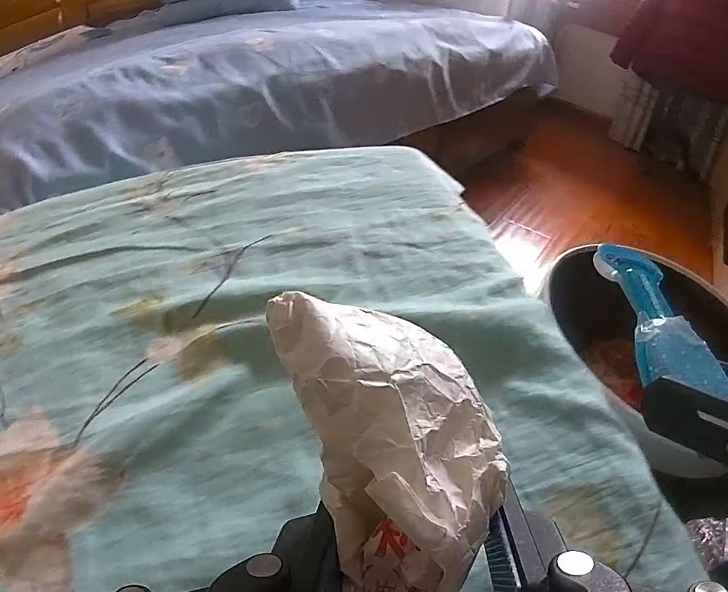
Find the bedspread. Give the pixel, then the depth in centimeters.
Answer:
(127,373), 20.4 centimeters

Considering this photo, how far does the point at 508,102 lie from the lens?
135.9cm

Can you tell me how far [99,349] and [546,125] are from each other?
2.237 meters

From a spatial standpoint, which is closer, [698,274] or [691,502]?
[691,502]

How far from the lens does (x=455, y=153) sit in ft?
4.002

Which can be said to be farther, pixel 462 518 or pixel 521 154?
pixel 521 154

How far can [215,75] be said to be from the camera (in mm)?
550

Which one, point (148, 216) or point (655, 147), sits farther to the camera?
point (655, 147)

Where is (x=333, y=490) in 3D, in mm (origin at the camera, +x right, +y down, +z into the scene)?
(-7, 37, 84)

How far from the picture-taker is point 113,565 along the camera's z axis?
13.2 centimetres

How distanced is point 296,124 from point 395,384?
646mm

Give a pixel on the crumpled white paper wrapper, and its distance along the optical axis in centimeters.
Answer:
[405, 424], 7.9 centimeters

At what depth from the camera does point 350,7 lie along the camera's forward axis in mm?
1502

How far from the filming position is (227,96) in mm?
549

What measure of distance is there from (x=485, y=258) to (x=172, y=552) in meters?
0.230

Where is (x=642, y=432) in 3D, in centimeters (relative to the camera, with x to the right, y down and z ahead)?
(14.6, 6.9, 20.2)

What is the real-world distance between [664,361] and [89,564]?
227 millimetres

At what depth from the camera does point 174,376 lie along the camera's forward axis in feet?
0.667

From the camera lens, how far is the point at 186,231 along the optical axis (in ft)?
0.975
